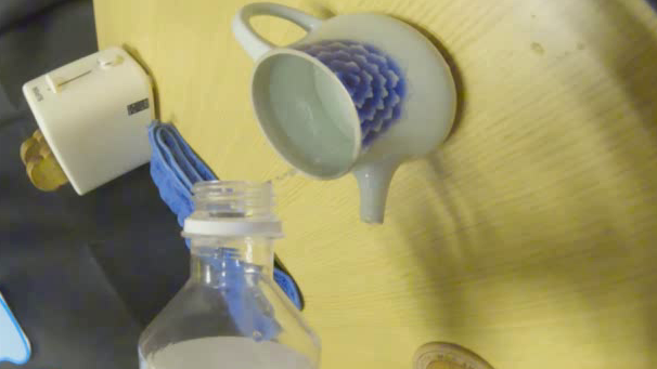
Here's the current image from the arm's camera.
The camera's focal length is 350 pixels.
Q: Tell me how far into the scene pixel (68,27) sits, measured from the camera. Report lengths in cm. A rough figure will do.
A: 56 centimetres
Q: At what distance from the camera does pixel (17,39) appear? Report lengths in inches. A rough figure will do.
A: 19 inches
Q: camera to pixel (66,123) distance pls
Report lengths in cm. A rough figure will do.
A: 34 centimetres
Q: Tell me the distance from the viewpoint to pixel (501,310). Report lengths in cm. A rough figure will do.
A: 19 centimetres
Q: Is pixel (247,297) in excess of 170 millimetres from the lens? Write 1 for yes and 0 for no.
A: 0
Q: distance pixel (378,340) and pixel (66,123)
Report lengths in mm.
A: 465 millimetres
